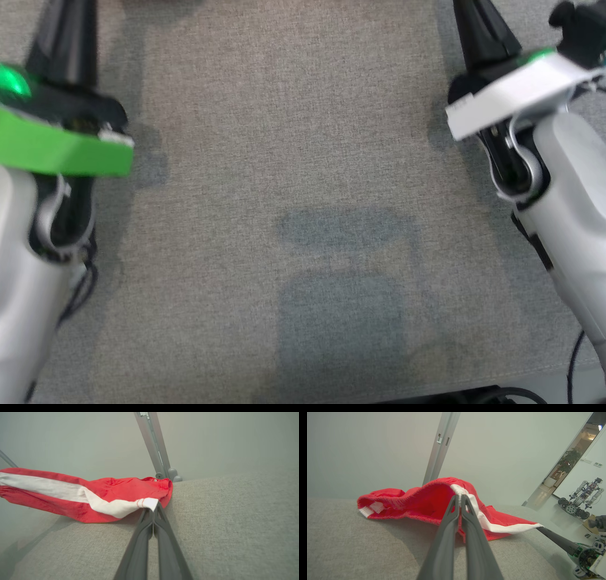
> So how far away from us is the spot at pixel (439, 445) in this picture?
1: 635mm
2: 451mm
2
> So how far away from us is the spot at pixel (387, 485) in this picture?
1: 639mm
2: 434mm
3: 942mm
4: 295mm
2
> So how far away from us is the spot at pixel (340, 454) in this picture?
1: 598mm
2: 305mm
2
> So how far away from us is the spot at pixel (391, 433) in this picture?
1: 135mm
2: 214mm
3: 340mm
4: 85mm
3
